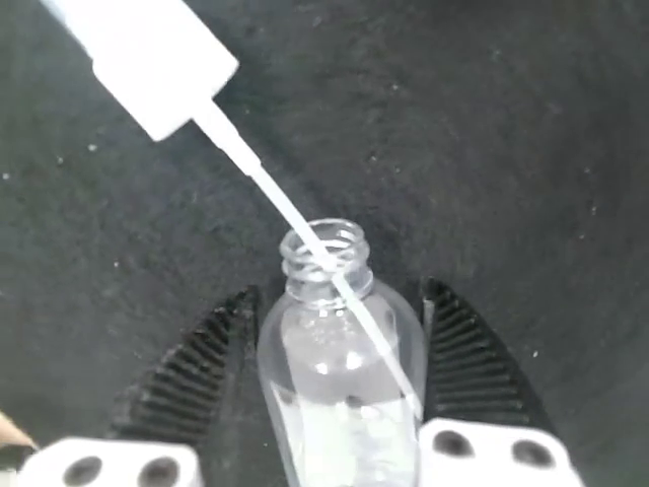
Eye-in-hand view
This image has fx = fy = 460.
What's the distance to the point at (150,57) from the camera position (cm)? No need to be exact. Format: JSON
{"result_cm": 10}

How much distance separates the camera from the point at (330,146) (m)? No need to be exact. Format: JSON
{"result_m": 0.12}

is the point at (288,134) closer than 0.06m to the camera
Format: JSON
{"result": false}

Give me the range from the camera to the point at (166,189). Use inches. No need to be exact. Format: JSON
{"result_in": 5}

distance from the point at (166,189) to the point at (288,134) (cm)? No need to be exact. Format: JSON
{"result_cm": 3}

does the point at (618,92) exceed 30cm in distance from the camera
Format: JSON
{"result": false}

